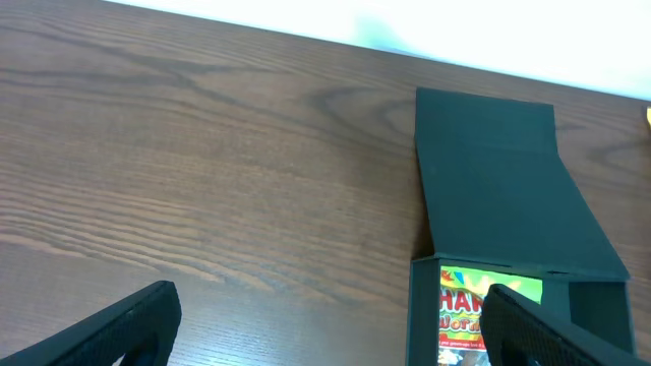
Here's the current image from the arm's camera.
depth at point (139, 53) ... 45.8 cm
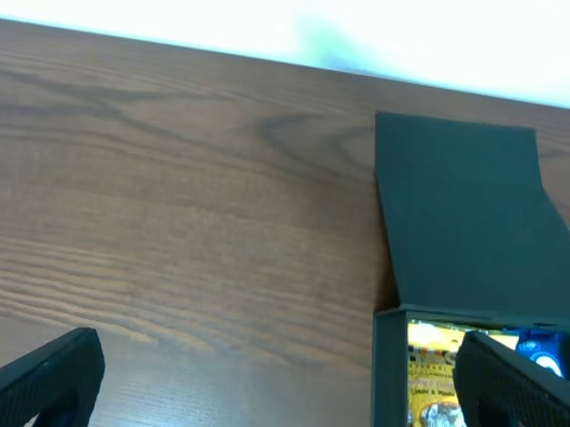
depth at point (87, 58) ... 47.3 cm
